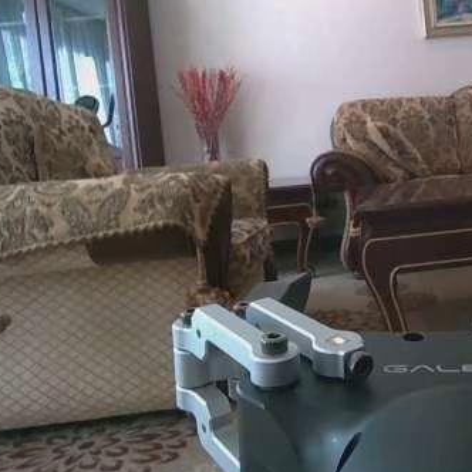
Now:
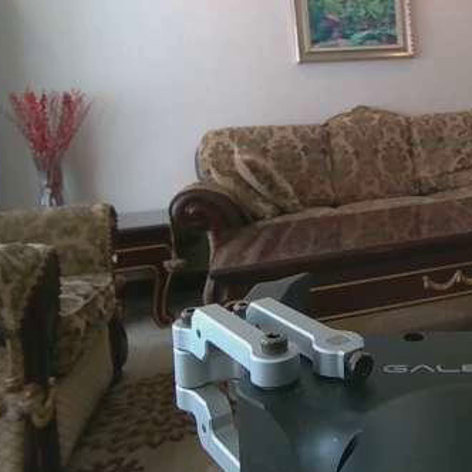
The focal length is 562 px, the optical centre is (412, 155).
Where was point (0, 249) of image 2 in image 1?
[191, 175]
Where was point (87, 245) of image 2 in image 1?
[246, 193]
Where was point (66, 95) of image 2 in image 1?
[221, 73]
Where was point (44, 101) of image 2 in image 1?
[205, 78]
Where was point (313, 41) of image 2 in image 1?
[439, 17]
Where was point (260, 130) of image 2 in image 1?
[390, 101]
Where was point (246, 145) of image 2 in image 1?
[378, 115]
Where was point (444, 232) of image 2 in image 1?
out of view
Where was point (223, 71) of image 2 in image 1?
[356, 48]
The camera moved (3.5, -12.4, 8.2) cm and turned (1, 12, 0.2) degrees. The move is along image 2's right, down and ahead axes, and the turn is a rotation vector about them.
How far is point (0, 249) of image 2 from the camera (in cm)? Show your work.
In image 1: (191, 175)
Lens distortion: too large to triangulate
Depth by eye ≈ 114.2 cm
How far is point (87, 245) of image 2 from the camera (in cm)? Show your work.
In image 1: (246, 193)
Lens distortion: small
Corrected for the turn = (246, 193) rotated by (-1, -12, -0.2) degrees = (107, 208)
Parallax in y = 208 - 245 = -37 px
Pixels from centre = 208 - 155 = 53 px
Depth = (focal length * move down - pixels from centre * move ahead) / parallax = (562 * (-12.4) - 53 * 8.2) / (-37) = (-6968.8 - 434.6) / (-37) = -7403.4 / (-37) = 200.1 cm
